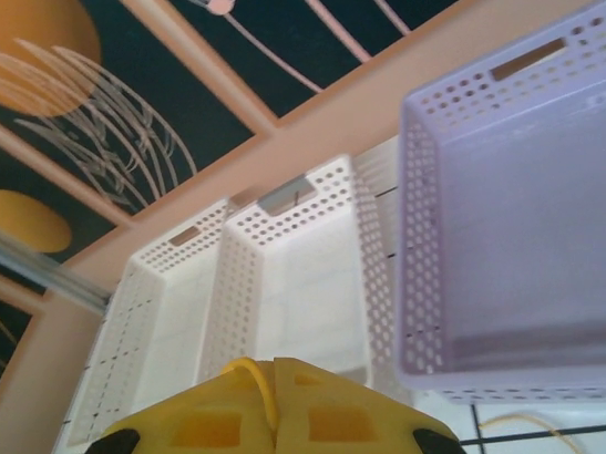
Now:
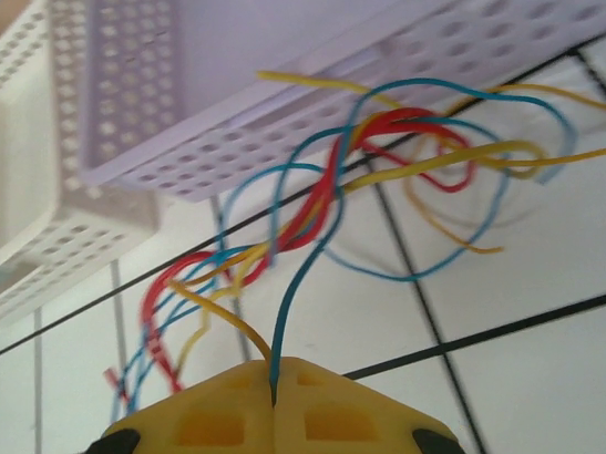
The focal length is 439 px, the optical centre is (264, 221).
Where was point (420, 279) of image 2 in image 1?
out of view
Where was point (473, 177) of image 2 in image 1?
out of view
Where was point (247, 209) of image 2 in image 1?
[505, 425]
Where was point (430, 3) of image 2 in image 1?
out of view
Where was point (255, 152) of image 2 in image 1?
[534, 390]
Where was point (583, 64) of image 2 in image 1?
out of view
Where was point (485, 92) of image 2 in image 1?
out of view
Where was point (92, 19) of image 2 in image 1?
[401, 250]
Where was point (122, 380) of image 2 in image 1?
out of view
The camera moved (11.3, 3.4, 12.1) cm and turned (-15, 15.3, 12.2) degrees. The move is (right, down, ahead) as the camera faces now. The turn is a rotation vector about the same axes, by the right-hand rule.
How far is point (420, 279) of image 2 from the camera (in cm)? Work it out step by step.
Match in image 1: out of view, so can't triangulate
Estimated depth ≈ 19.8 cm
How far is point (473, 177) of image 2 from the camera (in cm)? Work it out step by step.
Match in image 1: out of view, so can't triangulate
Estimated depth ≈ 19.6 cm
